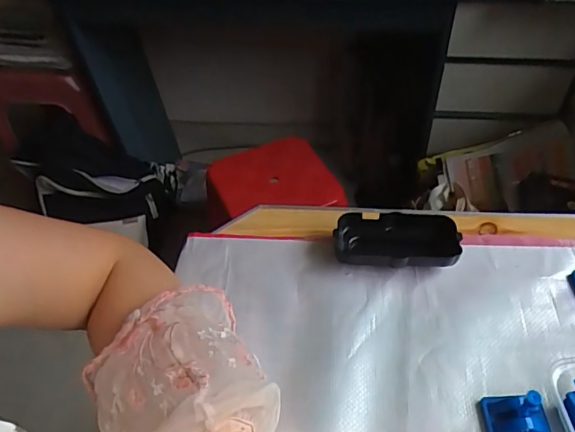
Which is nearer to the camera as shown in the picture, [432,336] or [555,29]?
[432,336]

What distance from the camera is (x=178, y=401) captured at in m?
0.28

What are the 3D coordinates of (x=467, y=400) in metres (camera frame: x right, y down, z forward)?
(0.136, 0.139, 0.343)

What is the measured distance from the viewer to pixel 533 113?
3.912 feet

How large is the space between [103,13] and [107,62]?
0.14 meters

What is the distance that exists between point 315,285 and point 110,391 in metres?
0.19

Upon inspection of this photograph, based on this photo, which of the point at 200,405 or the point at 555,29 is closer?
the point at 200,405

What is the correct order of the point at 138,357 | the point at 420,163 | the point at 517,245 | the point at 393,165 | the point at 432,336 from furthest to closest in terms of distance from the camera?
the point at 393,165 > the point at 420,163 > the point at 517,245 > the point at 432,336 > the point at 138,357

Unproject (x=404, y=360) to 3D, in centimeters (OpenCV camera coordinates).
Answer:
(9.3, 11.5, 36.9)

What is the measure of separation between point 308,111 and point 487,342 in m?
1.24

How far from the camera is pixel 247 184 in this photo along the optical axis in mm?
1211

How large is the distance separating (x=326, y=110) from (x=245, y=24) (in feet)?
1.39

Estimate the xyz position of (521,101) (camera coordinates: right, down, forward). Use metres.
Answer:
(0.603, -0.294, 1.218)

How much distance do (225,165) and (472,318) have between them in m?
0.92

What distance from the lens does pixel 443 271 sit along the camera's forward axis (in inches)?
16.61

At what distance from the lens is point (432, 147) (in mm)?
1295

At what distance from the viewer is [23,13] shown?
1.23 meters

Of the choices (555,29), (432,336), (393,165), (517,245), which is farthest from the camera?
(393,165)

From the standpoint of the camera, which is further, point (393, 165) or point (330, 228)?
point (393, 165)

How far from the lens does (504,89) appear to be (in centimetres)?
120.1

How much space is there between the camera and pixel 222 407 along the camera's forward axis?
275 millimetres

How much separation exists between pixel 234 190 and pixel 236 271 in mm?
810

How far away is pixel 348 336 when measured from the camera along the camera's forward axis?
38.4cm
